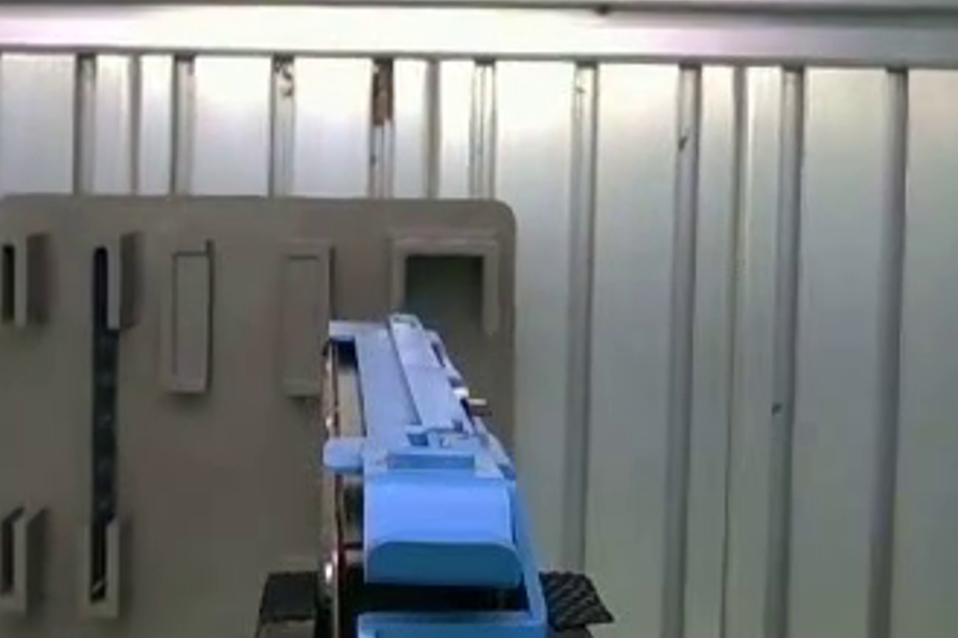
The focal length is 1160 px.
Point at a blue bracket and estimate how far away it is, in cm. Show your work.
Position in the image: (452, 624)
Edges: (366, 595), (537, 579)
Span in the image = √((537 − 366)² + (595 − 579)²) = 172 px
Physical span ≈ 2.0 cm
Distance from the camera = focal length × physical span ÷ span in the image = 1160 × 2.0 ÷ 172 = 13.5 cm
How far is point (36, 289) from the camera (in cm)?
44.6
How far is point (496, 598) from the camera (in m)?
0.132
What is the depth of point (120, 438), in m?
0.458
